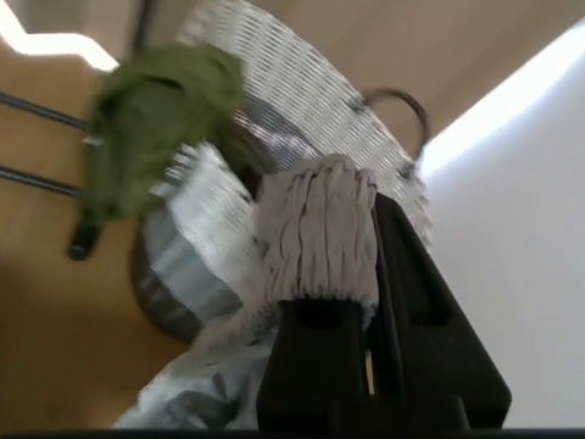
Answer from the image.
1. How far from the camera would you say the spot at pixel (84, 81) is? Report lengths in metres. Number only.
0.848
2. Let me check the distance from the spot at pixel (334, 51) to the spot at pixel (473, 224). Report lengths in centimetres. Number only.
50.5
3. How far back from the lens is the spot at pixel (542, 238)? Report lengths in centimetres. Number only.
70.4
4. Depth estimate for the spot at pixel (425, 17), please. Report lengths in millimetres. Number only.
803
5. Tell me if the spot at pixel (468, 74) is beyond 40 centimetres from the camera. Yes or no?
Yes.
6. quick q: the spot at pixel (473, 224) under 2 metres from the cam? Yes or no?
Yes.
